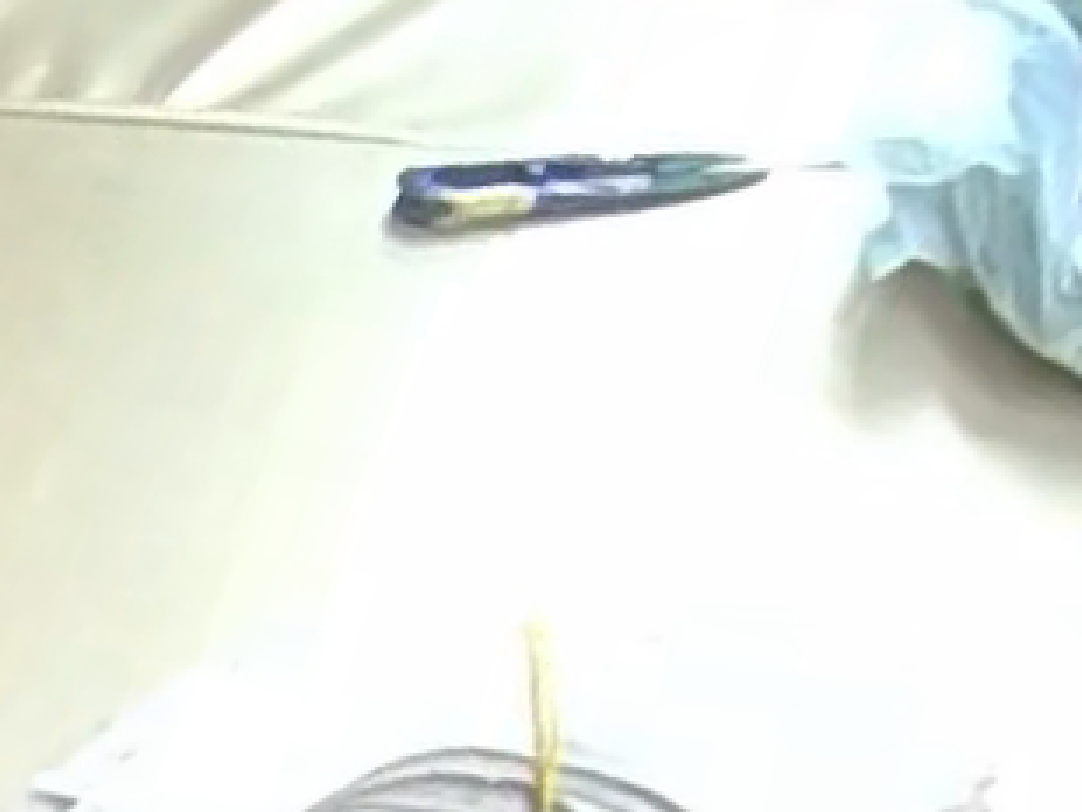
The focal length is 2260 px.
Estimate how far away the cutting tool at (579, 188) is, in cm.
60.1
